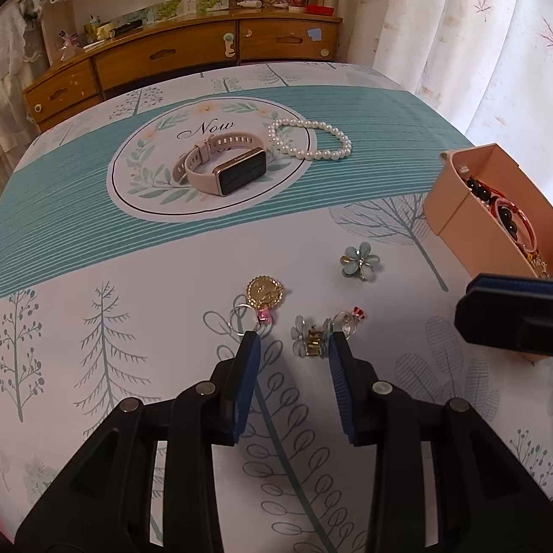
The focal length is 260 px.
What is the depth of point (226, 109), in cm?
24.8
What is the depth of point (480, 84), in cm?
31.0
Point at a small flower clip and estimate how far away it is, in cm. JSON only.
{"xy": [309, 339], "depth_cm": 13.1}
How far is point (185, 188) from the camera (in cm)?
18.1
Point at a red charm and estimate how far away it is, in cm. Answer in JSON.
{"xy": [347, 322], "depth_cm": 13.8}
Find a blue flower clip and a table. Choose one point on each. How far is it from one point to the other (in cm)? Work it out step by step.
Blue flower clip: at (360, 260), depth ~ 15.6 cm
Table: at (89, 277), depth ~ 13.8 cm
Difference across the image ~ 18.0 cm
Depth difference = 15.6 - 13.8 = 1.8 cm
Straight-line distance = sqrt(difference across the image**2 + depth difference**2) = sqrt(18.0**2 + 1.8**2) = 18.1 cm
